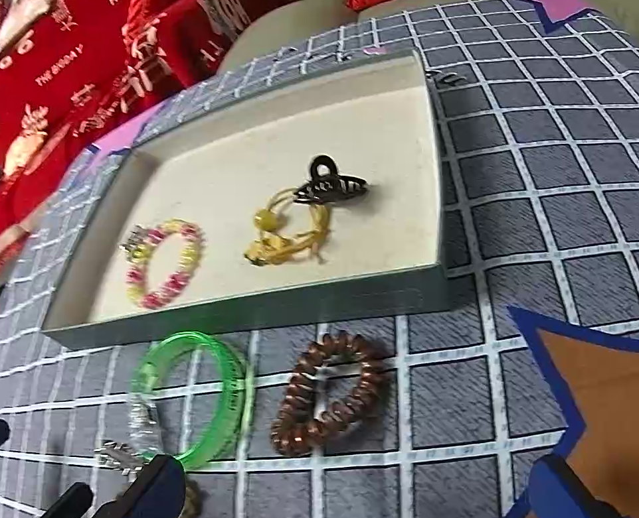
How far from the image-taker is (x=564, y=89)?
249 mm

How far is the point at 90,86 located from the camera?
4.541ft

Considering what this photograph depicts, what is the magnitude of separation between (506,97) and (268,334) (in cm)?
23.1

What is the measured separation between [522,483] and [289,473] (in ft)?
0.323

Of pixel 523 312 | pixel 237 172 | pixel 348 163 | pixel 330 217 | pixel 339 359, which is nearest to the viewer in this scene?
pixel 523 312

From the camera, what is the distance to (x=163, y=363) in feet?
0.742

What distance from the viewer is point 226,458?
0.176 meters

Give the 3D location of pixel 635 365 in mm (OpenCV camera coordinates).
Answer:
(131, 37, 128)

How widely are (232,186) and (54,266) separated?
251 millimetres

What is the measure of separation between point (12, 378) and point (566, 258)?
18.25 inches

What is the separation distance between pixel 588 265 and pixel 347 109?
0.217m

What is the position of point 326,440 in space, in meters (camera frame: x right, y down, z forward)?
(0.002, 0.077, 0.161)

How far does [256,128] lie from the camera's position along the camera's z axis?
348 millimetres

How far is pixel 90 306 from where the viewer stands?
0.298 m

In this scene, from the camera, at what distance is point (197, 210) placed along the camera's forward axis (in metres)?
0.304

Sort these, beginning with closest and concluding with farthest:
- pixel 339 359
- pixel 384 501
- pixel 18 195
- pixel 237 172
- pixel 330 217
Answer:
1. pixel 384 501
2. pixel 339 359
3. pixel 330 217
4. pixel 237 172
5. pixel 18 195

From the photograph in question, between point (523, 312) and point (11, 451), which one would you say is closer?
point (523, 312)

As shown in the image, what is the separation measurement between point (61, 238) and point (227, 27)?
27.99 inches

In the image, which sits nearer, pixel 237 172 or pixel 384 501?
pixel 384 501

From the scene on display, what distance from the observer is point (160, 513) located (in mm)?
83

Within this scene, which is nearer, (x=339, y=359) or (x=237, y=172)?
(x=339, y=359)

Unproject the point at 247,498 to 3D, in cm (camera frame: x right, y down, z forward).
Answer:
(-3.5, 10.6, 16.0)

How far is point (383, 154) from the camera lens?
25.9 centimetres
